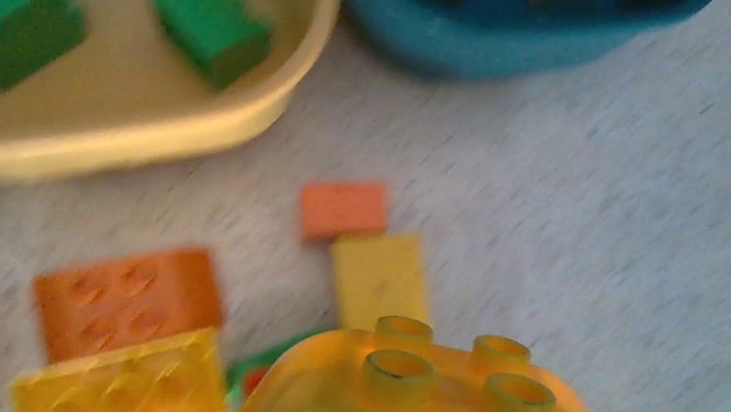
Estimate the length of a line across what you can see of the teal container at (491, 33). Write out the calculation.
Physical size: about 13.3 cm
Edge pixels: (352, 10), (697, 10)
Apparent size = 697 - 352 = 345 px
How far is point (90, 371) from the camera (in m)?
0.17
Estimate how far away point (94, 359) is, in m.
0.17
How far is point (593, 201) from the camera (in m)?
0.25
